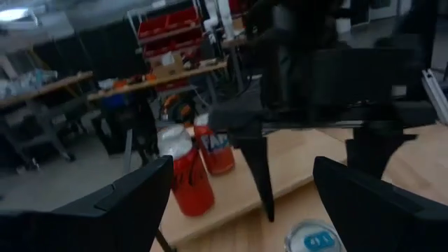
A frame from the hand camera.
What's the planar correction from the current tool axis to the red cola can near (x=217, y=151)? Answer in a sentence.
Go 2.8 cm to the left and 14.6 cm down.

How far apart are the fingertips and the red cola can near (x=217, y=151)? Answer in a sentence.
The gap is 35.1 cm.

